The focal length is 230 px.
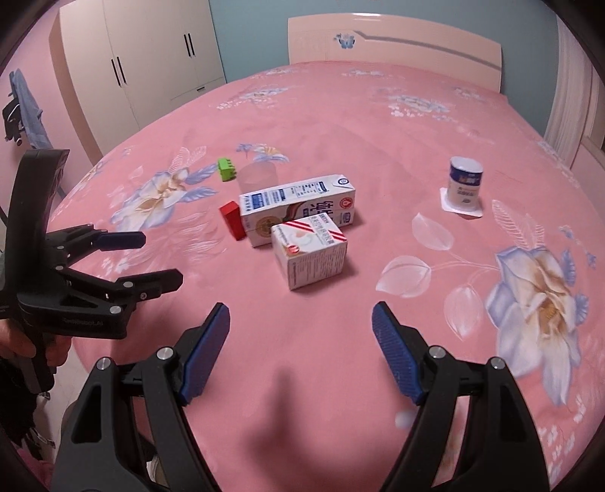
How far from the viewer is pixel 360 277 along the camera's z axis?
210 millimetres

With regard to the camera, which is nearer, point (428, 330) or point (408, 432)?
point (408, 432)

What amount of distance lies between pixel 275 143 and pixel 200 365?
41.5cm

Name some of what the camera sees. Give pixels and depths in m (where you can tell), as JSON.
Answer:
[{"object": "white wardrobe", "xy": [151, 56]}, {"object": "green block", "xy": [226, 169], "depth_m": 0.335}, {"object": "white-and-blue yoghurt pot", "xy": [465, 187], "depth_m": 0.230}, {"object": "long blue-and-white milk carton", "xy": [298, 211], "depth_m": 0.232}, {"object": "clear plastic cup", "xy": [257, 175]}, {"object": "small white box", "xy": [310, 253], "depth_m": 0.185}]

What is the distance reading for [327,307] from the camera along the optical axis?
0.194m

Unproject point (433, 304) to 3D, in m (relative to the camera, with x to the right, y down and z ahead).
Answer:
(0.118, 0.050, 0.177)

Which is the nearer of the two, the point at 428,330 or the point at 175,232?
the point at 428,330

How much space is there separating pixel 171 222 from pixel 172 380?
0.276 m

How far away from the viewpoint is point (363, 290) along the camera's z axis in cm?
20.0

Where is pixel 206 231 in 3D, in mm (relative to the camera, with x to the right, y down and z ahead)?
(-118, -20, 275)

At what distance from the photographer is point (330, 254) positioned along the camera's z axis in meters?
0.193

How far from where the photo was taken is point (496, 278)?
179mm

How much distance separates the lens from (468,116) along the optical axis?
51.9 cm

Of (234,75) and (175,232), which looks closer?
(175,232)

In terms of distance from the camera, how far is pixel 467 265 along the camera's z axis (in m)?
0.195

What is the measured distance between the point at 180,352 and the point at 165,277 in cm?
9.4

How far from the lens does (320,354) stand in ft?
0.546

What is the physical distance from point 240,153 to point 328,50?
1808mm
